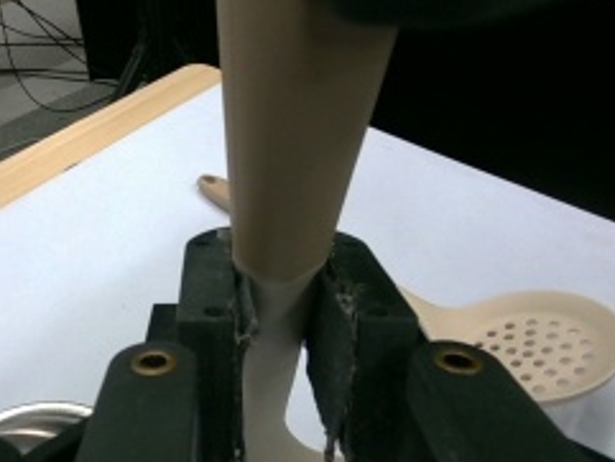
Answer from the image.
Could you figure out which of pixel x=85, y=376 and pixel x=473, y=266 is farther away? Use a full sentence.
Between pixel x=85, y=376 and pixel x=473, y=266, the greater distance from the camera belongs to pixel x=473, y=266.

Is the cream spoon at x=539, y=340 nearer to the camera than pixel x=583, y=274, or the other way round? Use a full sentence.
Of pixel x=583, y=274 and the cream spoon at x=539, y=340, the shallower in depth is the cream spoon at x=539, y=340.

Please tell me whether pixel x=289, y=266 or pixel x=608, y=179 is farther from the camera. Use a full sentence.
Of pixel x=289, y=266 and pixel x=608, y=179, the more remote from the camera is pixel x=608, y=179.

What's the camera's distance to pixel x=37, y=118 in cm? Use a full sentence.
The range from the camera to pixel x=37, y=118 is 170.1cm.

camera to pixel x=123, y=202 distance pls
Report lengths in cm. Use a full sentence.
From the look of it, pixel x=123, y=202 is 46.2cm from the camera.

